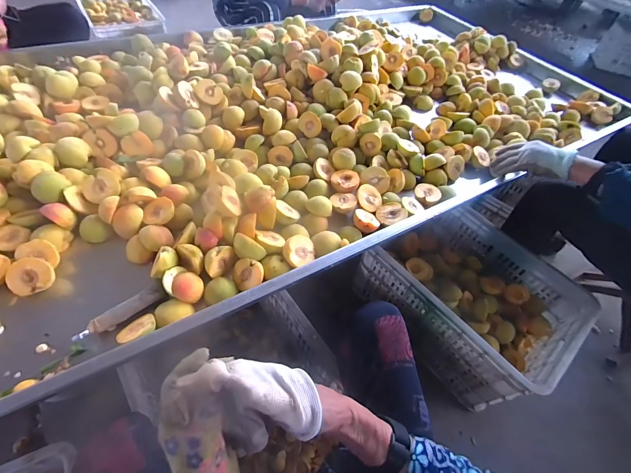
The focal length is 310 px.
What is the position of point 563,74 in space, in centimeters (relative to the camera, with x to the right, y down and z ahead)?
(96.0, -62.6, 118.2)

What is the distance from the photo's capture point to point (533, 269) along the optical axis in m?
0.860

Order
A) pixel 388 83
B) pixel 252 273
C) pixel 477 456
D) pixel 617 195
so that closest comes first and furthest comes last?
pixel 252 273, pixel 617 195, pixel 477 456, pixel 388 83

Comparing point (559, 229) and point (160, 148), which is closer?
point (160, 148)

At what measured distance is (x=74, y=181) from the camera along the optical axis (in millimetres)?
628

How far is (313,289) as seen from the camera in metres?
1.090

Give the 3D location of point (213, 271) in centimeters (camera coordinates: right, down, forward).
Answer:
(-18.4, 6.3, 55.1)

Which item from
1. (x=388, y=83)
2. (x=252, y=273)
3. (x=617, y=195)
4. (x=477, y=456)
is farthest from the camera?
(x=388, y=83)

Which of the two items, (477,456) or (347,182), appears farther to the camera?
(477,456)

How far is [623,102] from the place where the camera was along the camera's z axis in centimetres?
105.0

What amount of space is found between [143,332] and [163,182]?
323 mm

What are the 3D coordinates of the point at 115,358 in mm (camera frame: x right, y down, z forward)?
(-283, 172, 432)

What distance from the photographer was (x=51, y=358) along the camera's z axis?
18.77 inches

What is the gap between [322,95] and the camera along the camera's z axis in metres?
0.874

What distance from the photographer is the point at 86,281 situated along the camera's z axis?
583 mm

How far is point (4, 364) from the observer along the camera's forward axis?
18.18 inches

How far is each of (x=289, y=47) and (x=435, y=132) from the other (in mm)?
524

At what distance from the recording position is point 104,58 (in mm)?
976

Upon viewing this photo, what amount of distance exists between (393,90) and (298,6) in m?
0.764

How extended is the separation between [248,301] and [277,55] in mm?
846

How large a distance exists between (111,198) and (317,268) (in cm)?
42.3

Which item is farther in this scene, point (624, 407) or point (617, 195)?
point (624, 407)

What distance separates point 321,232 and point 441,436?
68.7cm
